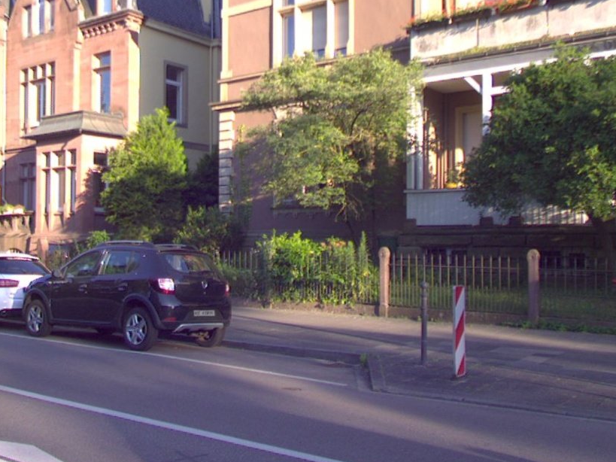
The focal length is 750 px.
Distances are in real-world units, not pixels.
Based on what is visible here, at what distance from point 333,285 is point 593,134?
18.9ft

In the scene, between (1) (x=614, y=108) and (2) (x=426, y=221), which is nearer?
(1) (x=614, y=108)

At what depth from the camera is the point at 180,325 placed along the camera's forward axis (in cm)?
1072

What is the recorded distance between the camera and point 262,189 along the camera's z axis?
75.1ft

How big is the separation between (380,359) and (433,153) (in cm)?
836

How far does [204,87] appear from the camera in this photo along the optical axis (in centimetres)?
3208

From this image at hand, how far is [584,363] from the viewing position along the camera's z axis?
10368 millimetres

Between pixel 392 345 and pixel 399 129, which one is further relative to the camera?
pixel 399 129

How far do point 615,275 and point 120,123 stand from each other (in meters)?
18.8

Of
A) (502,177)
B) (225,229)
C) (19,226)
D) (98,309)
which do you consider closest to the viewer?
(98,309)

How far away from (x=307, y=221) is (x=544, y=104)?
8926 mm

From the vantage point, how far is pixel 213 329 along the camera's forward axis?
11.3m

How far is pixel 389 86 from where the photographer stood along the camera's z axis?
52.3 feet

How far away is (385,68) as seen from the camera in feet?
53.9

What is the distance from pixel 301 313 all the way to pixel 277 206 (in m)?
4.69

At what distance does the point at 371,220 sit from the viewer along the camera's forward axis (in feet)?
68.2

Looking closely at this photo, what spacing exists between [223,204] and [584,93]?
12271 millimetres

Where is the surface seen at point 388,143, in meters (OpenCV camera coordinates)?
(2.00, -2.18, 19.60)

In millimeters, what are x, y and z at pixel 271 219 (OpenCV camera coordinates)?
(-1149, -336, 22712)

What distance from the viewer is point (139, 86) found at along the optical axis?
2883 centimetres

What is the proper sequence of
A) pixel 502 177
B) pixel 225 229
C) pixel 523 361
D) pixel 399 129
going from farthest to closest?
pixel 225 229
pixel 399 129
pixel 502 177
pixel 523 361

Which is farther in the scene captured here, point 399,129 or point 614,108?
point 399,129

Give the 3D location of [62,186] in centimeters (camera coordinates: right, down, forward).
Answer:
(-961, -168, 2837)
